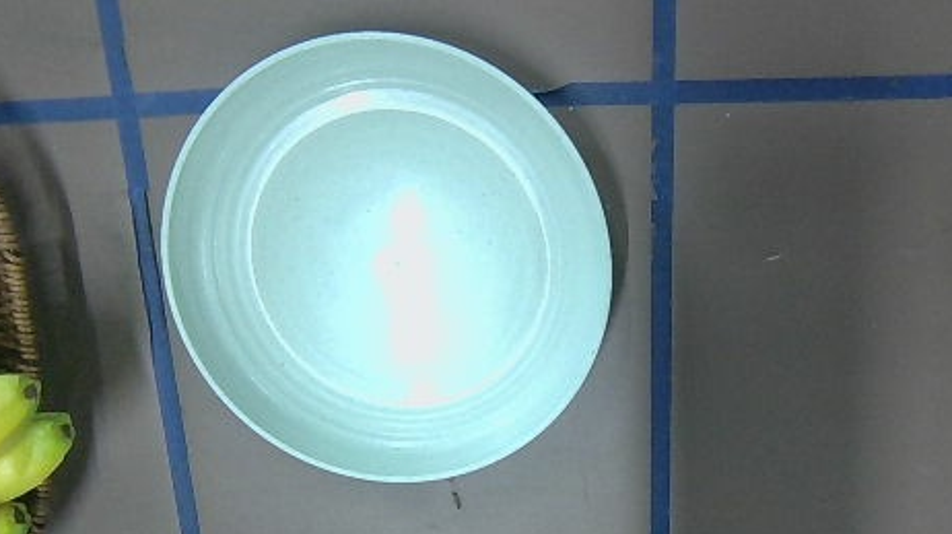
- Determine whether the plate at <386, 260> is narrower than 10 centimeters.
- No.
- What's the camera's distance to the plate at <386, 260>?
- Around 43.7 centimeters.
